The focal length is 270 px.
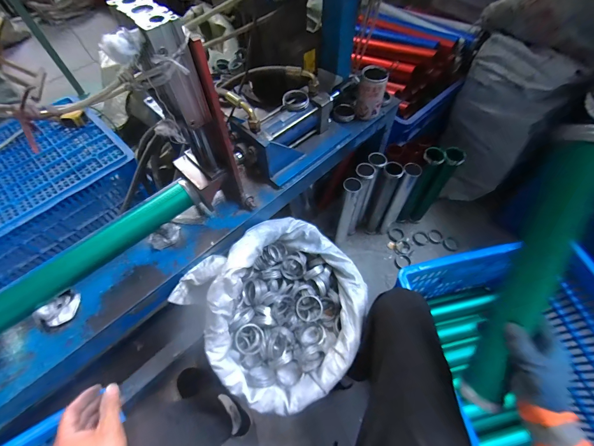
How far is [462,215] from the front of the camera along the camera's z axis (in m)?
1.140

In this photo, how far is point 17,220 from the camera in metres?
0.711

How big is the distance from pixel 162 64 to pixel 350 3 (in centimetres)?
48.7

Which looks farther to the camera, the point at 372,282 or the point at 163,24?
the point at 372,282

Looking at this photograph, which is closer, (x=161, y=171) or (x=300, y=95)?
(x=300, y=95)

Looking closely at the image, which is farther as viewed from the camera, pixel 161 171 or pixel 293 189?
pixel 161 171

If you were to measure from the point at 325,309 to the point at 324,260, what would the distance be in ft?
0.387

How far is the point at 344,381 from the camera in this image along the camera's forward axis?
75.9cm

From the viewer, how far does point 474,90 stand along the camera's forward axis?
35.16 inches

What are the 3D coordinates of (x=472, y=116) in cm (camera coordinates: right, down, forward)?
(59.5, -36.3, 92.8)

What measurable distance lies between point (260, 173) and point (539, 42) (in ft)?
2.833

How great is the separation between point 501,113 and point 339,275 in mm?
755

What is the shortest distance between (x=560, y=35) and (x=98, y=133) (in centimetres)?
133.9

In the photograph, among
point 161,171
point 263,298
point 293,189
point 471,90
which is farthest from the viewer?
point 471,90

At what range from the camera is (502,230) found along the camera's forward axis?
3.463 ft

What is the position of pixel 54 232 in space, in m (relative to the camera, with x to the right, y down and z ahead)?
(-0.697, 0.027, 0.786)

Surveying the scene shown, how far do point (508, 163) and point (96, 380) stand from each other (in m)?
1.418

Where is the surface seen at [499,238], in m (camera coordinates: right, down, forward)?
(0.805, 0.063, 1.085)

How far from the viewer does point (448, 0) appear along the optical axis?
104.3 centimetres

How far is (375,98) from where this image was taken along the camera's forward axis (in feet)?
2.156

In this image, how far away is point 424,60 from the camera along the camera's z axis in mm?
849

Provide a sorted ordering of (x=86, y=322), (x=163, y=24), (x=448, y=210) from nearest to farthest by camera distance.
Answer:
(x=163, y=24) → (x=86, y=322) → (x=448, y=210)

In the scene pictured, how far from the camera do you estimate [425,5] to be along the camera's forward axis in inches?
46.47
